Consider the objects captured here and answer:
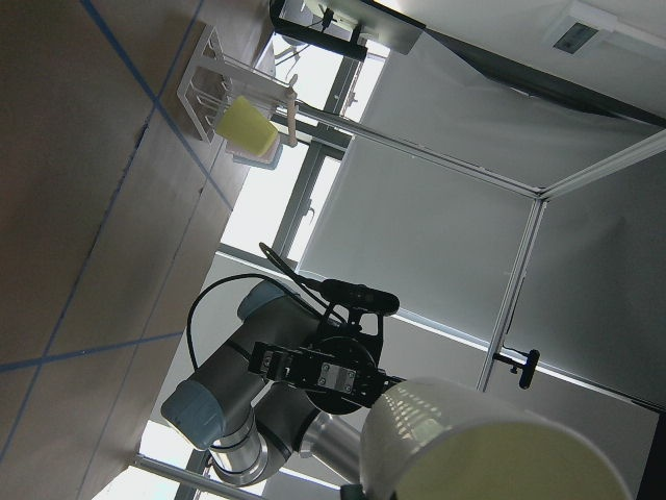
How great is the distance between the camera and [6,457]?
651 mm

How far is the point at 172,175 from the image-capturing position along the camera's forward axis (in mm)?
882

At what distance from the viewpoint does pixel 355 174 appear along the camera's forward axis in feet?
9.396

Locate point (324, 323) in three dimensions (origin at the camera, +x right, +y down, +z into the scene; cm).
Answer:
(-1.0, 7.8, 53.6)

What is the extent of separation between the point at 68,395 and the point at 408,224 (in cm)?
226.7

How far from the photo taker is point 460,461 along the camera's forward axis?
172mm

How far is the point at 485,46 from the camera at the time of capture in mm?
3017

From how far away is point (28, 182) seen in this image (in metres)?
0.491

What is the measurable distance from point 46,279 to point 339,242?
2250 millimetres

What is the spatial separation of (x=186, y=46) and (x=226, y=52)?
8.06 inches

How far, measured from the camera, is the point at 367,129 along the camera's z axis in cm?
152.5

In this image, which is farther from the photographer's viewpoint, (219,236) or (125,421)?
(219,236)

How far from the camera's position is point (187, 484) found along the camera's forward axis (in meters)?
1.388

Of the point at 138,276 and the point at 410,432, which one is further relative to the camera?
the point at 138,276

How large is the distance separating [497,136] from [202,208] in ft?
7.896

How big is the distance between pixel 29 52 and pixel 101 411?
762 millimetres

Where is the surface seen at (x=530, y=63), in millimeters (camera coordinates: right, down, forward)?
(1228, -1185, 3019)

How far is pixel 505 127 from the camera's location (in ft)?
10.058

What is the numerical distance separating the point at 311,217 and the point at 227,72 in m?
2.190

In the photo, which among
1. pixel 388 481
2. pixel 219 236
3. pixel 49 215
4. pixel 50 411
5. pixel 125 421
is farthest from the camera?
pixel 219 236

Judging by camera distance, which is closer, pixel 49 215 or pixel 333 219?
pixel 49 215

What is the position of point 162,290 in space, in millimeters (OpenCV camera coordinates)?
(-384, 84, 1089)

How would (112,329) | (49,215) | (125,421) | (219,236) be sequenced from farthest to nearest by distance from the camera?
1. (219,236)
2. (125,421)
3. (112,329)
4. (49,215)
